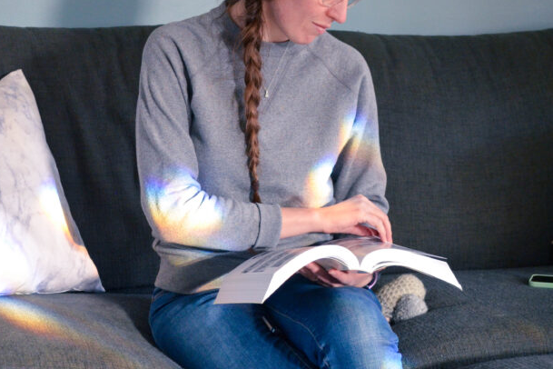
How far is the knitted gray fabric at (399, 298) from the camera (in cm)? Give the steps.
Endpoints: (380, 306), (425, 289)
Actual size ~ 9.0 cm
Apparent size = sqrt((425 - 380)**2 + (306 - 289)**2) = 48 px
Focal length ~ 1000 px
Distance = focal length * actual size / apparent size = 1000 * 9.0 / 48 = 187.5 cm
